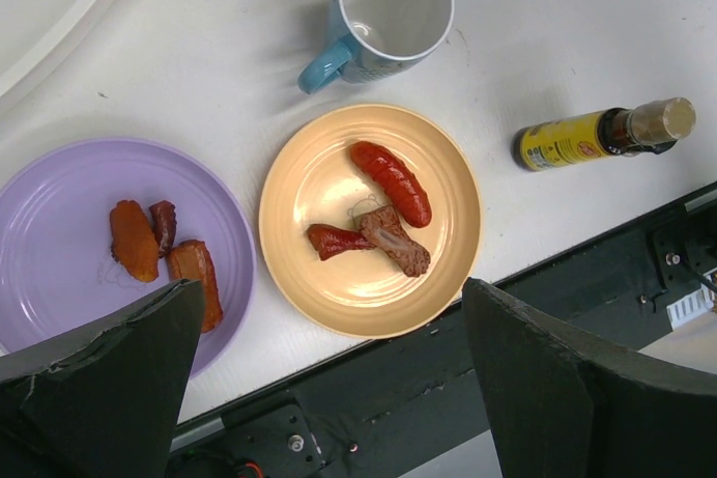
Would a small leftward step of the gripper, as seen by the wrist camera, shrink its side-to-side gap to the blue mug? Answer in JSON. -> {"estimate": "no"}
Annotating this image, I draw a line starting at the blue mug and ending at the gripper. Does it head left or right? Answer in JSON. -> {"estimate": "left"}
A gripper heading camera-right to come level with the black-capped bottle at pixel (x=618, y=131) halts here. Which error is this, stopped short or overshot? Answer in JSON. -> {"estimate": "stopped short"}
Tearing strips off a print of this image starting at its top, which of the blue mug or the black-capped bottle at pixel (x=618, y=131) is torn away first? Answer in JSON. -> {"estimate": "the blue mug"}
